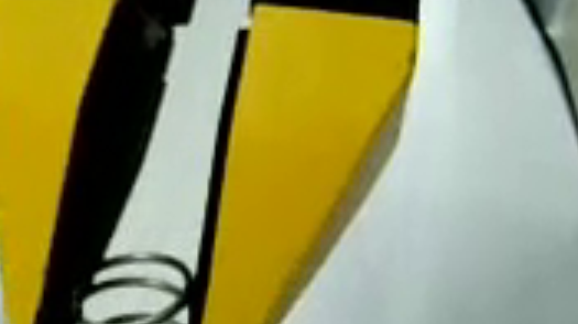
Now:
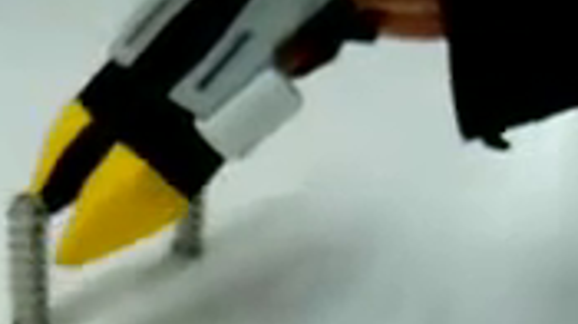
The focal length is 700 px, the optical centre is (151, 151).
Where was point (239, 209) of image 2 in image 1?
hidden
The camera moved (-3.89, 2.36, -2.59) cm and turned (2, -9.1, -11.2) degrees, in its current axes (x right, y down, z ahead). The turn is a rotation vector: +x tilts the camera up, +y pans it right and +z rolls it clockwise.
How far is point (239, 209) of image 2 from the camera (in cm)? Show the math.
Same point in image 1: hidden, so can't triangulate
Depth ≈ 38.0 cm
